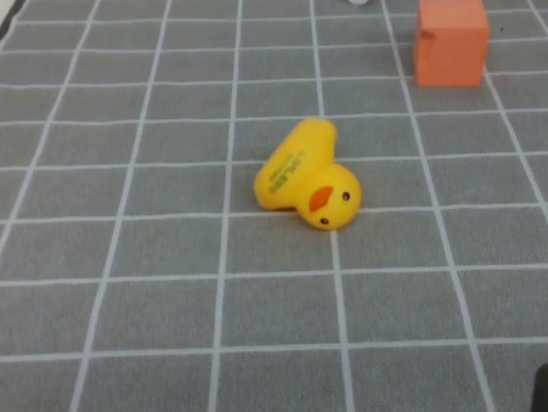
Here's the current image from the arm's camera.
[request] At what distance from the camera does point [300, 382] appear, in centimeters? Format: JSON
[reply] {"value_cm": 26.9}
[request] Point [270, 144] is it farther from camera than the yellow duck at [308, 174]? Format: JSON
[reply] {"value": true}
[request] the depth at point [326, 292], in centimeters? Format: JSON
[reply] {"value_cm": 30.3}
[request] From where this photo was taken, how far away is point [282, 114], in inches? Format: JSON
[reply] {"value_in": 16.1}
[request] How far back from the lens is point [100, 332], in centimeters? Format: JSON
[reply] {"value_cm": 29.2}
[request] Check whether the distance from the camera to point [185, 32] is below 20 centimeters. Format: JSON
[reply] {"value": false}
